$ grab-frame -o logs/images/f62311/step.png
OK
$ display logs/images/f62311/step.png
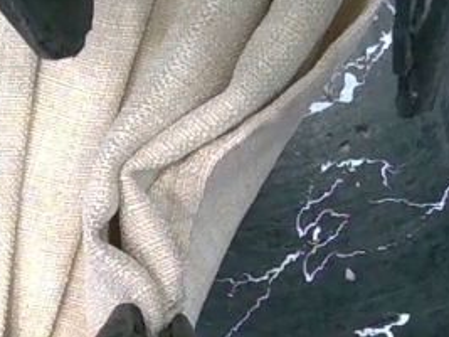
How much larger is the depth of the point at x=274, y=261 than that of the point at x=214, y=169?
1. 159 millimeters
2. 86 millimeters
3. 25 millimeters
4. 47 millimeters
4

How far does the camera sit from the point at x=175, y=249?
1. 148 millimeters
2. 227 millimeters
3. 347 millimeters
1

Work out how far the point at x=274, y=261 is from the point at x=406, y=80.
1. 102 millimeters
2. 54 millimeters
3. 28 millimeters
1

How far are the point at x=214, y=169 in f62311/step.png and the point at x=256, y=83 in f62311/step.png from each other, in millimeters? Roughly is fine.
23 millimeters

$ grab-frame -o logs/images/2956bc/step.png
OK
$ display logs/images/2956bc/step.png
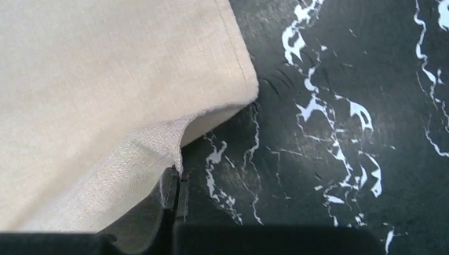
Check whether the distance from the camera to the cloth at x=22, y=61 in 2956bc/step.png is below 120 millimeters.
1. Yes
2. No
2

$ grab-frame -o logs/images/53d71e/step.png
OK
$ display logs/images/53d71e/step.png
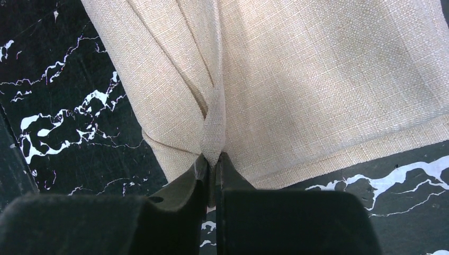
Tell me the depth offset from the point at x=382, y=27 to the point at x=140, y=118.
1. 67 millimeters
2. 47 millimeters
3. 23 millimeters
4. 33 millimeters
2

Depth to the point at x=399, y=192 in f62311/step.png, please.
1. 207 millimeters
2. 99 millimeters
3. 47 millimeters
1

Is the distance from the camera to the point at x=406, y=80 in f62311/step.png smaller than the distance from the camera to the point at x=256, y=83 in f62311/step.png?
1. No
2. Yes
2

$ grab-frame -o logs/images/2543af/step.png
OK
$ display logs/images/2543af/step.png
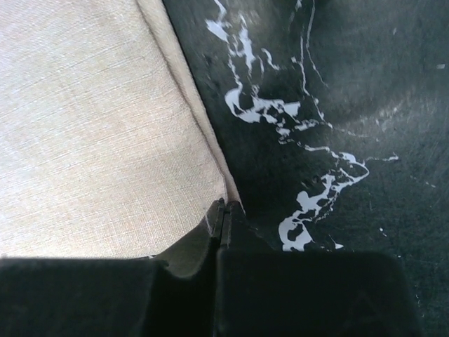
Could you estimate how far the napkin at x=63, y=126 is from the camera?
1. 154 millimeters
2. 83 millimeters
1

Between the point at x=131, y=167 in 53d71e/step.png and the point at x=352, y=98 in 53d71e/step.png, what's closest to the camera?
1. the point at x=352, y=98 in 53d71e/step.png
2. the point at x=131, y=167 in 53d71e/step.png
1

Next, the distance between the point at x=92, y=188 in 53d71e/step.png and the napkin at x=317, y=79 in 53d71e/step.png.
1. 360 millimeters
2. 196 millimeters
2

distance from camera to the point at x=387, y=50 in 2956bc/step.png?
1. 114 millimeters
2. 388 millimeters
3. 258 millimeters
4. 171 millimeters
3

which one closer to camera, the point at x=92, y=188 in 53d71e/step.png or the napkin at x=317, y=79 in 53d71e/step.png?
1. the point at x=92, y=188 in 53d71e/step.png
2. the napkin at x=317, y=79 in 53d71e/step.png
2

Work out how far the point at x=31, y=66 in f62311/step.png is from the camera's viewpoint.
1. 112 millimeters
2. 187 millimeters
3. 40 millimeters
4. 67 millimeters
2

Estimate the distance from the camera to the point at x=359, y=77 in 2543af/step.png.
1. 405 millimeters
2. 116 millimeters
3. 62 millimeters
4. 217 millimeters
2

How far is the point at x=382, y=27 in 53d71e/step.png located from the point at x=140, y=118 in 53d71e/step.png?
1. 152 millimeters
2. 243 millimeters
1

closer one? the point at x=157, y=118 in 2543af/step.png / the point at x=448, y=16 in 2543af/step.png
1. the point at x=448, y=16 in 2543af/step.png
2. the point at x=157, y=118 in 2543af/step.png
1

